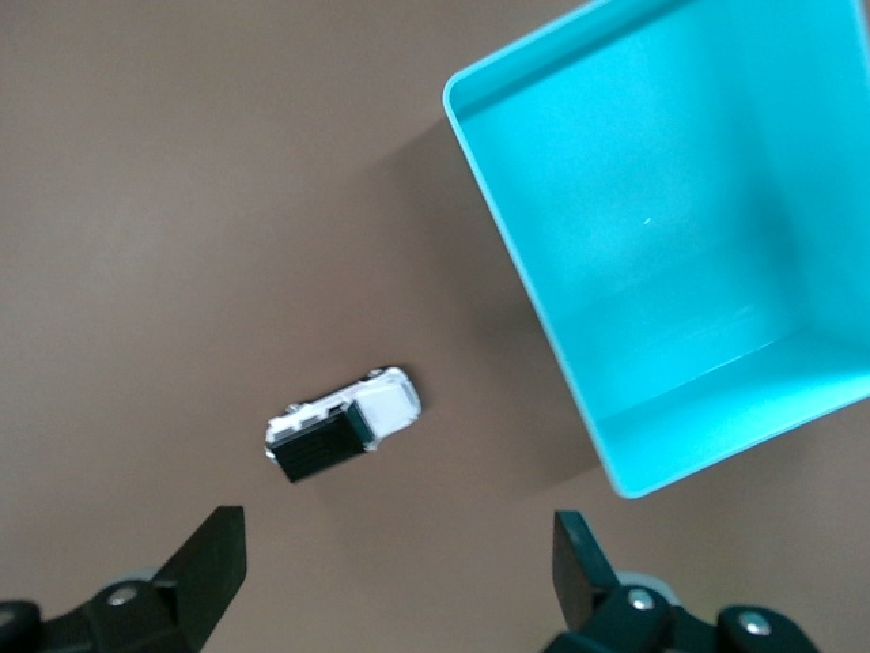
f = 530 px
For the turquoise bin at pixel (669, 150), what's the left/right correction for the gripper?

Right: 19.8 cm

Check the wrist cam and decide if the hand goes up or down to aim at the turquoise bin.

Up

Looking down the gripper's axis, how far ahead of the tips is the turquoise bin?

27.4 cm

